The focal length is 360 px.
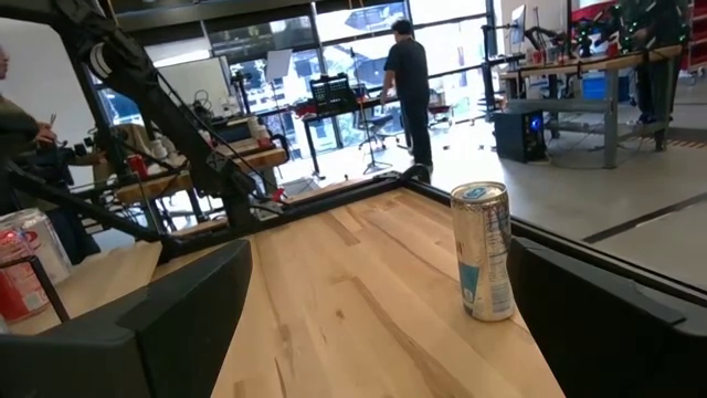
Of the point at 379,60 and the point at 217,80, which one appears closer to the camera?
the point at 217,80

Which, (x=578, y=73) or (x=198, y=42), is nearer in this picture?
(x=578, y=73)

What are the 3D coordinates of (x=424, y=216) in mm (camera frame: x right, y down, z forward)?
(131, 28, 654)

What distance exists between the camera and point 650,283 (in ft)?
1.174

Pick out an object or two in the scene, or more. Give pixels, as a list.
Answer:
- person [409, 82]

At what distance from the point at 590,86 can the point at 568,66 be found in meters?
0.653

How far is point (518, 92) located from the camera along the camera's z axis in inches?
141.98

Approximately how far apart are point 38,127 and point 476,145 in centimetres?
410.8

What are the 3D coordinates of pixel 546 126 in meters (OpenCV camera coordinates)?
(1.942, -0.743, 3.583)

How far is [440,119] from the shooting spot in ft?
15.101

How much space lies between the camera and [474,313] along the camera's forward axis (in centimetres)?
36.8

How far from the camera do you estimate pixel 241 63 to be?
3.973 metres

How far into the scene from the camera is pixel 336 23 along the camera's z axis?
4.190 metres

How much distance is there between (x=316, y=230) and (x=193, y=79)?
1.887m

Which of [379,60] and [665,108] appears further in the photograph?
[379,60]

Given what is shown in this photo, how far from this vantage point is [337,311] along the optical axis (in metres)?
0.437

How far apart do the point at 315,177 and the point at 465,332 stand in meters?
3.182

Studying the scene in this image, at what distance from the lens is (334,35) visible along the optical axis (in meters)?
4.213
